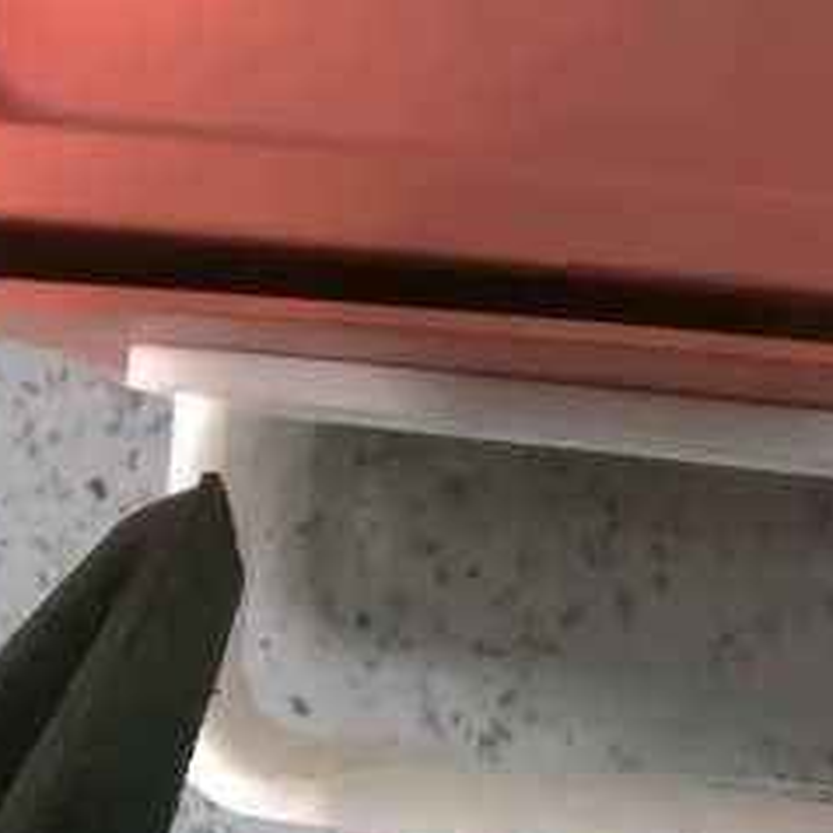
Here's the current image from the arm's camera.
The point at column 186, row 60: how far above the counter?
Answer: It's 78mm up.
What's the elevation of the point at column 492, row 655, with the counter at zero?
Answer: It's 0mm up.
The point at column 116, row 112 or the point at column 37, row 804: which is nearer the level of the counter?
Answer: It's the point at column 116, row 112.
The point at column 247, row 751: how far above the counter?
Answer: Its height is 30mm.
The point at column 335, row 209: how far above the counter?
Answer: Its height is 79mm.
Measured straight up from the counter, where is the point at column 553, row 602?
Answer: It's 0mm up.
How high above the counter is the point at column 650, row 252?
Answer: Its height is 78mm.
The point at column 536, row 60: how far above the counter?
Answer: Its height is 76mm.
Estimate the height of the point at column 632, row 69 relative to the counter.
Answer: It's 76mm up.
